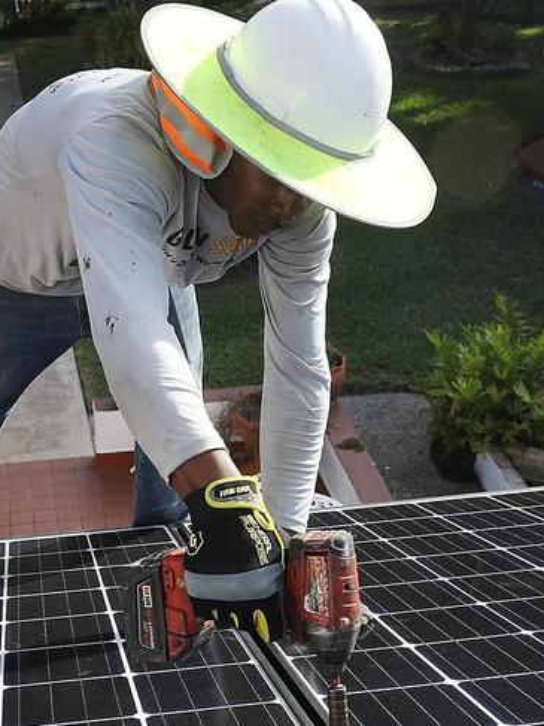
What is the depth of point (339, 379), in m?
7.719
